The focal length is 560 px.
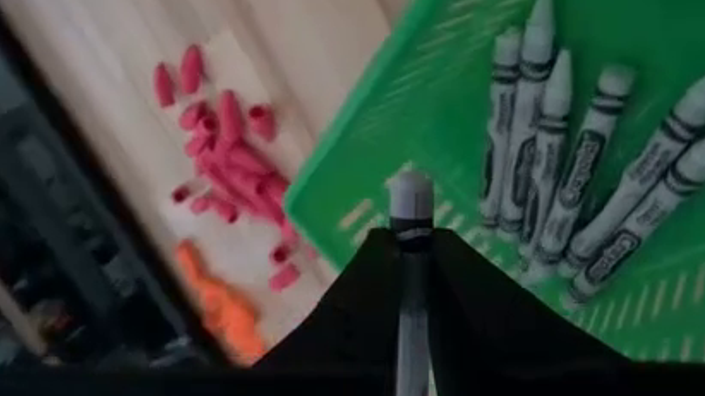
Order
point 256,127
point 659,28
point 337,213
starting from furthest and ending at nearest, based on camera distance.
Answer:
point 256,127
point 337,213
point 659,28

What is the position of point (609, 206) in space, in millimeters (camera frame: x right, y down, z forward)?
(78, 3, 167)

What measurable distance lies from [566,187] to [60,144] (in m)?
0.45

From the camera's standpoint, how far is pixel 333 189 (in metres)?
0.19

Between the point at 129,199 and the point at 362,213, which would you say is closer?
the point at 362,213

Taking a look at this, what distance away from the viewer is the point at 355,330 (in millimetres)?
67

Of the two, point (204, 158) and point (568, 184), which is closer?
point (568, 184)

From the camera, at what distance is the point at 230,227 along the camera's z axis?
1.225ft

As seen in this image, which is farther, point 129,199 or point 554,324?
point 129,199

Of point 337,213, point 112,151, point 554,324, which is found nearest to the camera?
point 554,324

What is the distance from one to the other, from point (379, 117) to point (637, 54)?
7.2cm

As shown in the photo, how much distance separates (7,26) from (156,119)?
0.694ft

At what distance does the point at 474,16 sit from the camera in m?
0.14

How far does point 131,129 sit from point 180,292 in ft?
0.58

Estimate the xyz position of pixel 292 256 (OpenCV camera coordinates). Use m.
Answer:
(-0.036, 0.035, 0.339)

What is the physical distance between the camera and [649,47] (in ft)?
0.47

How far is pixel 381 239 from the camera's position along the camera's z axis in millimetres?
101

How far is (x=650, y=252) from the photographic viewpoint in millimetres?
173

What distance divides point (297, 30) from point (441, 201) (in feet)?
0.31

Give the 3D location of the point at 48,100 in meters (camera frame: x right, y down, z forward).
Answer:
(-0.263, -0.085, 0.478)

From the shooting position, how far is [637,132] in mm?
157

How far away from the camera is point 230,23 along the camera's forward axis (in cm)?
26.0
